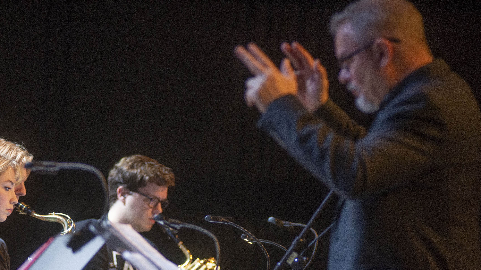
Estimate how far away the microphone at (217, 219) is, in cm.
750.0
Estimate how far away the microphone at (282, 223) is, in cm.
760.0
